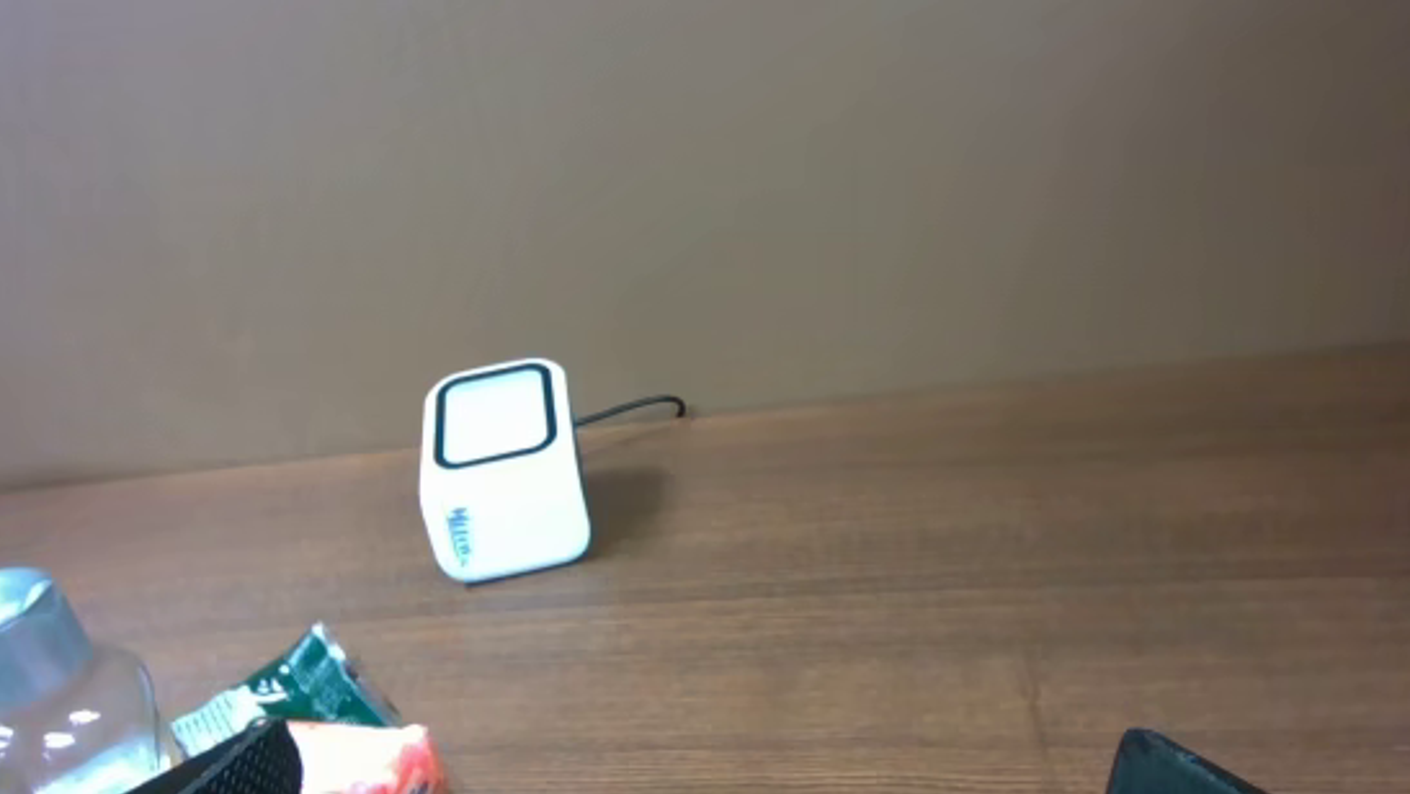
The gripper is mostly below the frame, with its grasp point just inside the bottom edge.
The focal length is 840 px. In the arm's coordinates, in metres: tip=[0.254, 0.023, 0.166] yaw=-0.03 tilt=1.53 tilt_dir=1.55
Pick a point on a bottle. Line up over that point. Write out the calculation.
Bottle: at (55, 743)
Spot straight below the gripper: below the picture
Error right in the picture ≈ -0.174 m
Error up in the picture ≈ 0.082 m
Picture right, in the arm's axes = (cos(yaw), sin(yaw)) = (cos(-0.03), sin(-0.03)) = (1.000, -0.030)
Picture up, in the arm's axes = (-sin(yaw), cos(yaw)) = (0.030, 1.000)
Move = error right × picture right + error up × picture up = -0.174 × (1.000, -0.030) + 0.082 × (0.030, 1.000) = (-0.172, 0.087) m
Target = tip + move = (0.254, 0.023) + (-0.172, 0.087) = (0.082, 0.110) m
Distance to move = √((-0.172)² + 0.087²) = 0.193 m
Already lined up (within 0.02 m)? 0.193 ≥ 0.02, so no
